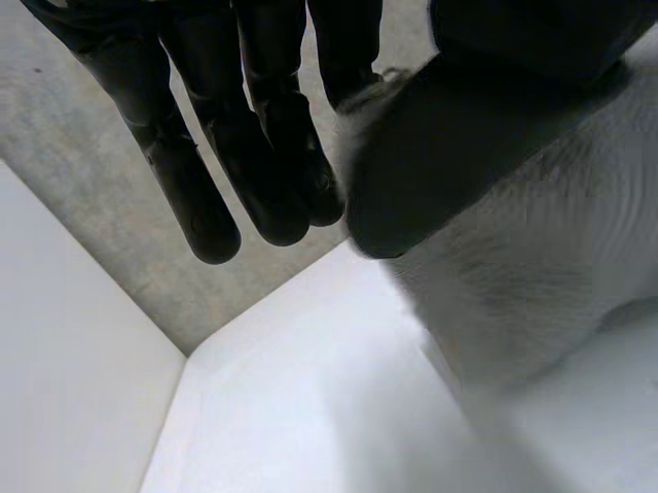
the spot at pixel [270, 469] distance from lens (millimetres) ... 315
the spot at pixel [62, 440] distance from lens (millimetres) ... 379
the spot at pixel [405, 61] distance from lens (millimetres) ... 641
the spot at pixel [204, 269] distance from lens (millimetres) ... 677
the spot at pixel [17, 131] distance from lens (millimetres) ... 583
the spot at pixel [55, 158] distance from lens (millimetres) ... 600
